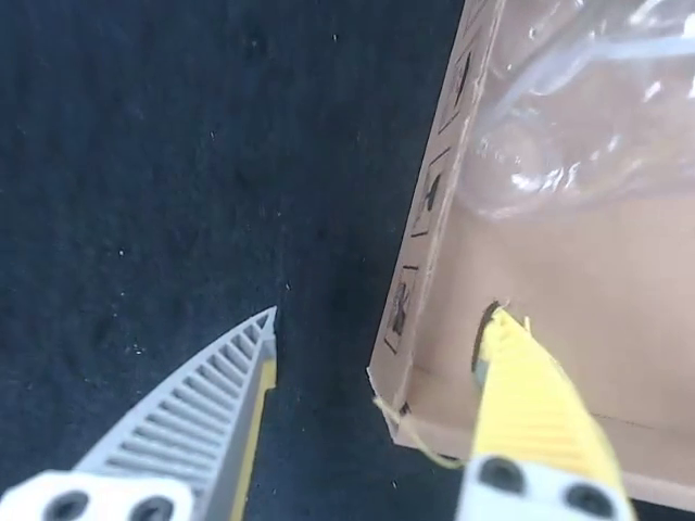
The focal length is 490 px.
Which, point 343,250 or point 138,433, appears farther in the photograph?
point 343,250

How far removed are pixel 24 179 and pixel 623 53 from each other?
0.20 metres

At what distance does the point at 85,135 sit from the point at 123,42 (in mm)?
32

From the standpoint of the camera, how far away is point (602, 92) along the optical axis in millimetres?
167

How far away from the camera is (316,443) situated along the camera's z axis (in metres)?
0.16

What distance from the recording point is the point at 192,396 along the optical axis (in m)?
0.10

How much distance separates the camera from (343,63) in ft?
0.54

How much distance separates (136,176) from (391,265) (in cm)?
8.7

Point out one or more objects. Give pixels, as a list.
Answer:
- box wall (429, 206)

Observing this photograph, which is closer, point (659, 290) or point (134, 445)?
point (134, 445)

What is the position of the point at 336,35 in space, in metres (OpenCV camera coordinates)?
(0.000, -0.072, 0.164)

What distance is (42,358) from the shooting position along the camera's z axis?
156 millimetres

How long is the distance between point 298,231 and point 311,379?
4.9cm

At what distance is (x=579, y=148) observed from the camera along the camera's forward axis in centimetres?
16.6

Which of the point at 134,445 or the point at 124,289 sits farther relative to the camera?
the point at 124,289

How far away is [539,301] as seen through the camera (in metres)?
0.17

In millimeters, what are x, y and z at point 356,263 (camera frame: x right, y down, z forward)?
(7, 3, 163)

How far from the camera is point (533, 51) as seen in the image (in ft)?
0.54
